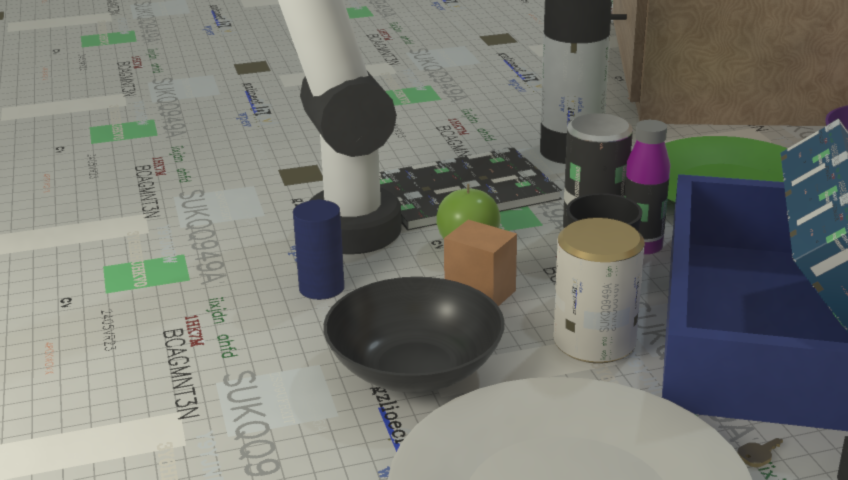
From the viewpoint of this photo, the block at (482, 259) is one hundred nine centimetres away.
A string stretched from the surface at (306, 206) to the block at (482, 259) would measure eighteen centimetres.
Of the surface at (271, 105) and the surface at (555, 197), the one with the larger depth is the surface at (271, 105).
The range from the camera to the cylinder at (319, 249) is one hundred eleven centimetres.
